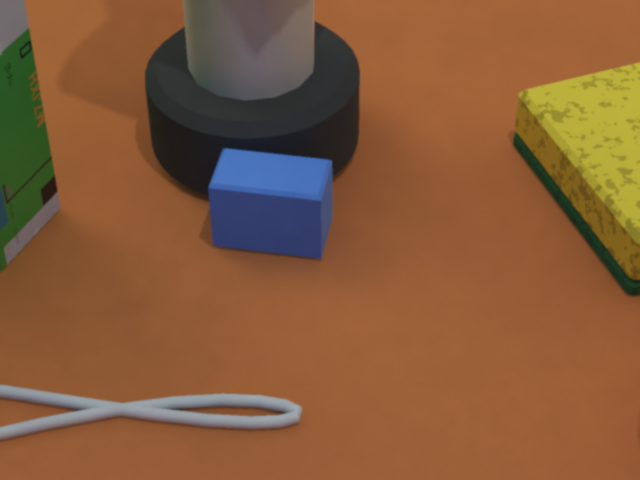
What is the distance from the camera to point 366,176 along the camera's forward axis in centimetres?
49.8

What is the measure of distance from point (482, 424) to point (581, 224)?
92mm

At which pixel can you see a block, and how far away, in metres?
[271, 203], 0.452 metres

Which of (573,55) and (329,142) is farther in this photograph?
(573,55)

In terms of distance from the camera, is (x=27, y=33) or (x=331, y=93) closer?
(x=27, y=33)

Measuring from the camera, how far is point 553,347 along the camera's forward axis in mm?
436

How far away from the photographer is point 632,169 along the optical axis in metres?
0.460

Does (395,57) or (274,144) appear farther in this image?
(395,57)

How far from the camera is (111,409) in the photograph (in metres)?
0.414

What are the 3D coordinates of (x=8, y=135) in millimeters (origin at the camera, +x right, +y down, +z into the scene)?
(-98, -33, 442)

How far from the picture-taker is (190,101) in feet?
1.552

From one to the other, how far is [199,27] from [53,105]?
3.67 inches

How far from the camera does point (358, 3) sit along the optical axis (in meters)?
0.580

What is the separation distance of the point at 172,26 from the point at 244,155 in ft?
0.412

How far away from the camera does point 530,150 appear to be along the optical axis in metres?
0.498

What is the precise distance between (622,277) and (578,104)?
0.069 meters

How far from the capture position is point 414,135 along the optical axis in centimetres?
51.5

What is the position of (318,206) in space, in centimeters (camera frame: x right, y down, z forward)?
(0.0, -1.1, 45.0)
